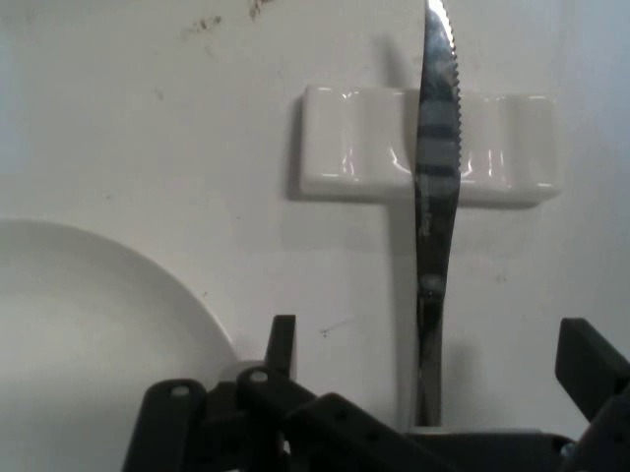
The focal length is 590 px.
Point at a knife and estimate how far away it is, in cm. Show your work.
Location: (438, 147)
Edge pixels: (415, 212), (455, 212)
Apparent span = 455 − 415 = 40 px
True span ≈ 1.5 cm
Distance from the camera = focal length × true span / apparent span = 590 × 1.5 / 40 = 22.1 cm
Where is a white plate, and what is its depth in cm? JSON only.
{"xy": [99, 324], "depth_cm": 22.6}
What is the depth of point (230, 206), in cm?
24.1
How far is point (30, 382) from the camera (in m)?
0.223
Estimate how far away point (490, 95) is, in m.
0.236
